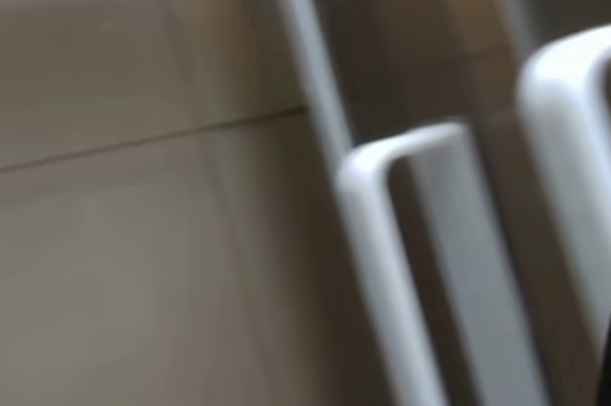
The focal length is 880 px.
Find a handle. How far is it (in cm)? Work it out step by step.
Location: (479, 279)
Opposite edges: (371, 319), (514, 280)
Apparent span = √((514 − 371)² + (319 − 280)²) = 148 px
True span ≈ 3.7 cm
Distance = focal length × true span ÷ apparent span = 880 × 3.7 ÷ 148 = 22.0 cm
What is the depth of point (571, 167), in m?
0.13
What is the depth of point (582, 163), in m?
0.13
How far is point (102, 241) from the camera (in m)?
0.33
